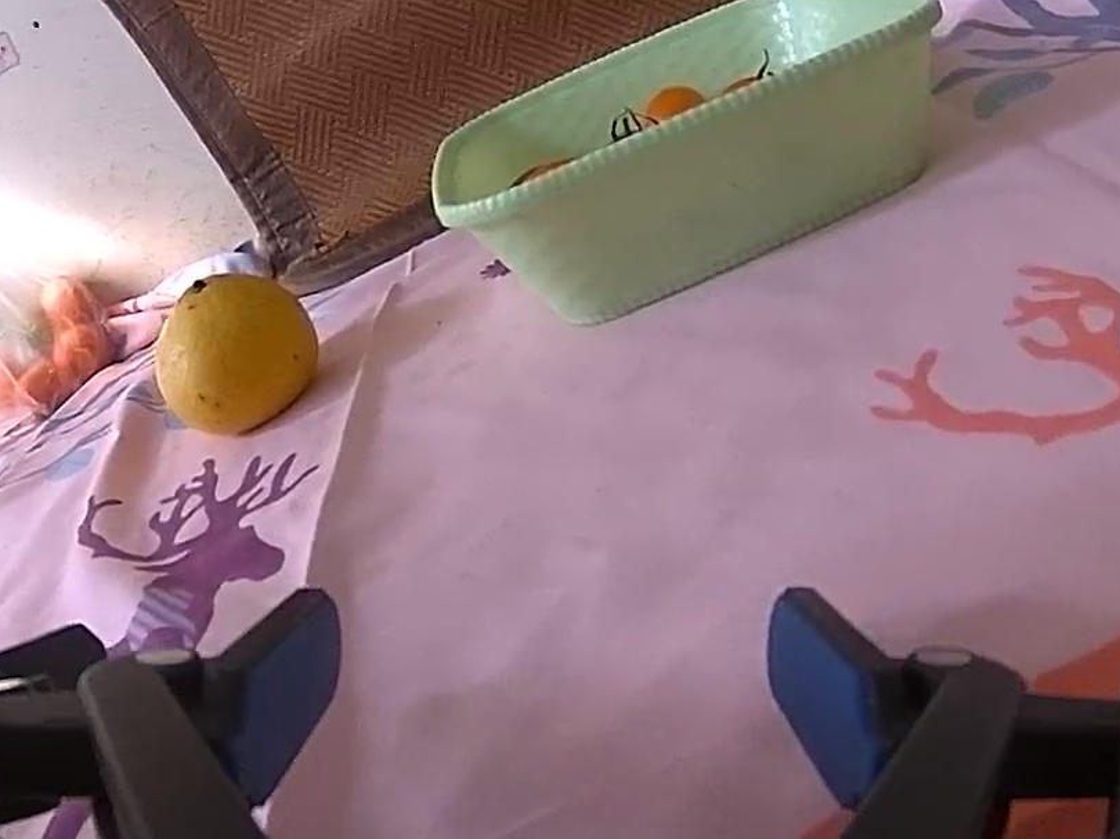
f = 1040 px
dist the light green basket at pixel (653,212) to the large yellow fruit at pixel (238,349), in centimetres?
The distance is about 16.0 cm.
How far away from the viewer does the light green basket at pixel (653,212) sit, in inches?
Looks like 11.7 in.
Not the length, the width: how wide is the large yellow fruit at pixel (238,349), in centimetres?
Maybe 6.2 cm.
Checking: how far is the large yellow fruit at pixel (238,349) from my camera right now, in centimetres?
Its depth is about 36.1 cm.
